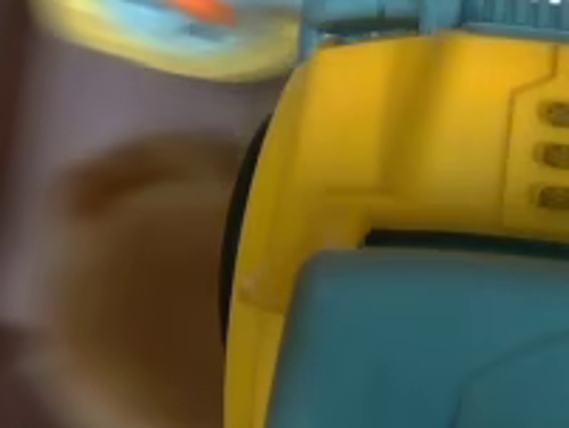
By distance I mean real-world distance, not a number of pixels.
Find the distance between pixel <493, 89> and pixel <423, 151>. around 0.7 cm
12 cm: is pixel <358, 426> farther than that from the camera? no
distance pixel <423, 335> and pixel <536, 415> around 0.9 cm
Please report the distance between the lens and pixel <536, 415>. around 5.9 cm
Report the depth value at pixel <140, 157>. around 18.5 cm
What's the camera depth reading for pixel <406, 199>? around 7.2 cm
Pixel <406, 199> and pixel <358, 426>: distance? around 1.9 cm
Is pixel <423, 335> less than 10 cm from the camera? yes
